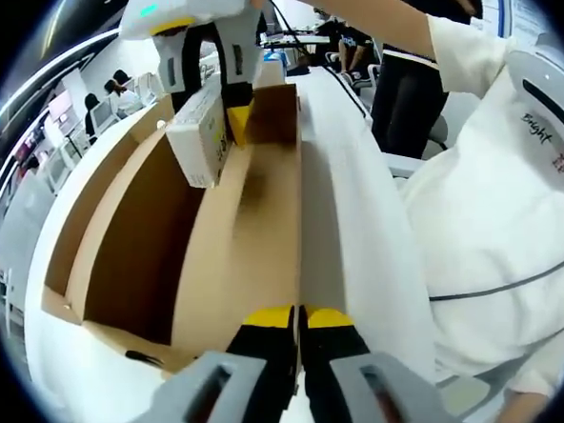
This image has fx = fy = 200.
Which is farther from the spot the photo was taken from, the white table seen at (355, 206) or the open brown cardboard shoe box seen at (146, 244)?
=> white table
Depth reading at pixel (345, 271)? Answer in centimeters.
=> 17.8
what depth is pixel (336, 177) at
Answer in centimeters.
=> 25.2
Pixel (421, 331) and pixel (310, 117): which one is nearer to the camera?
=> pixel (421, 331)
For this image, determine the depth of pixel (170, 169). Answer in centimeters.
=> 20.8
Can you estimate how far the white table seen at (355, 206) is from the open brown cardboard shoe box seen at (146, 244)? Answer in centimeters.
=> 23.1
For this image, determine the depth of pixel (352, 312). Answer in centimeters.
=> 15.2
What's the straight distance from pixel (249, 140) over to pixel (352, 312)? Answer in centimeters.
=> 27.1
